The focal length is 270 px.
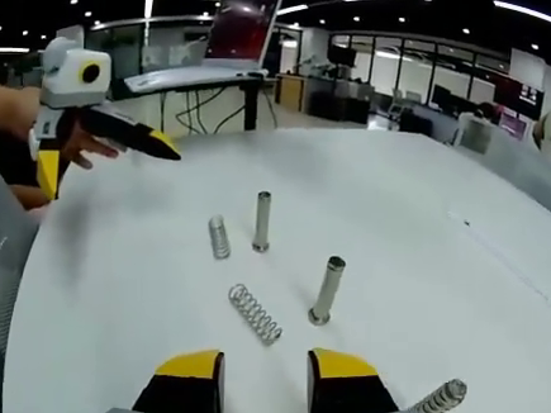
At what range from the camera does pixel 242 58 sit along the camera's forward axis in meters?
0.510

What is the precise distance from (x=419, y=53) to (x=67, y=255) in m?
6.385

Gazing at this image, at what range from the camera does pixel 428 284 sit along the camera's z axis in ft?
0.762

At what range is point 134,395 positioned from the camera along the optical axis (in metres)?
0.117

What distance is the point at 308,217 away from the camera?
0.318 meters

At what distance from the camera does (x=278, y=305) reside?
0.199 metres

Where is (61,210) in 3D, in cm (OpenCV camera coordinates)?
(-29.0, -0.3, 28.2)

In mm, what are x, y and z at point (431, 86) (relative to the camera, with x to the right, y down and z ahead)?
(3245, -2561, 4519)

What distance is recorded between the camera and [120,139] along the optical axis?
0.263 m

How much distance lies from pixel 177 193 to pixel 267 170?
0.505 ft

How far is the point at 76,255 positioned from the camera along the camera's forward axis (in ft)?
0.708

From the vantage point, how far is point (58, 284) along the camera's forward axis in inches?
7.06

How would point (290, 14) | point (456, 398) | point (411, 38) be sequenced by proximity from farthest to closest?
point (290, 14), point (411, 38), point (456, 398)

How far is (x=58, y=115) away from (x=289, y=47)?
6291mm

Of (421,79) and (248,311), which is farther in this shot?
(421,79)

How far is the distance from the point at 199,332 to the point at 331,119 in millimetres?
5074

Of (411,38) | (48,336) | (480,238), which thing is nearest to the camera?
(48,336)

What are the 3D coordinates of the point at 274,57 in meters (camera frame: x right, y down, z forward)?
(0.025, -3.328, 5.347)

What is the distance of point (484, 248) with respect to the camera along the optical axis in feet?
0.987

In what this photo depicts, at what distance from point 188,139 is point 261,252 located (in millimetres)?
406

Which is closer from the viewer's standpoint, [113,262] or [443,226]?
[113,262]

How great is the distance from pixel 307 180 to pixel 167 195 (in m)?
0.206
